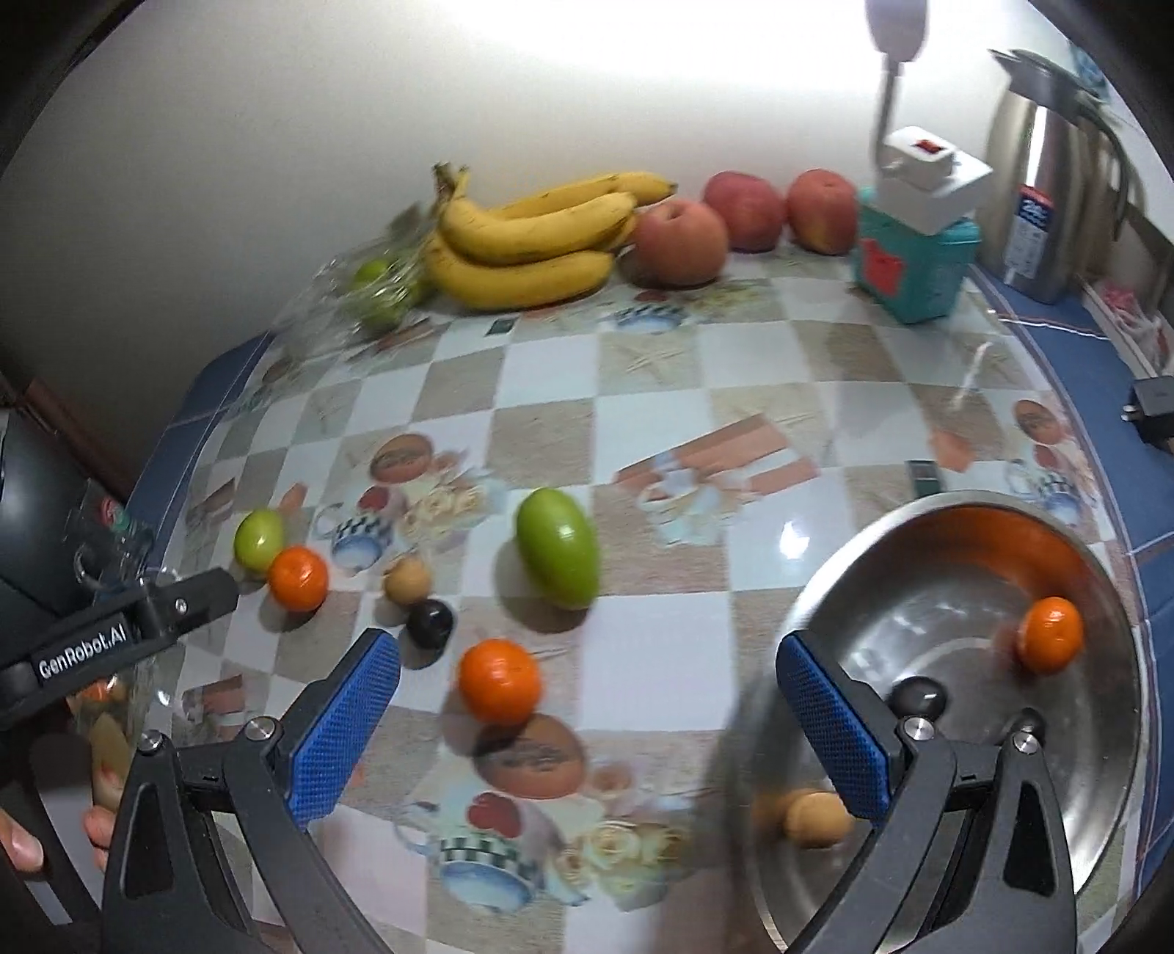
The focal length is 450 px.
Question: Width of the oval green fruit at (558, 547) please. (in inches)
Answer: 1.4

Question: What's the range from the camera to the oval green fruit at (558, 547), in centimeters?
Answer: 18.9

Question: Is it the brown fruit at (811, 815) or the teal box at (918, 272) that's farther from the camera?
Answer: teal box

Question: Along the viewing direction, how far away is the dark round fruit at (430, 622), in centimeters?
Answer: 19.8

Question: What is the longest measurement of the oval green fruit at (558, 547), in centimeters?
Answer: 5.7

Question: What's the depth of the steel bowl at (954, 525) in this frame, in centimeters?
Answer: 15.5

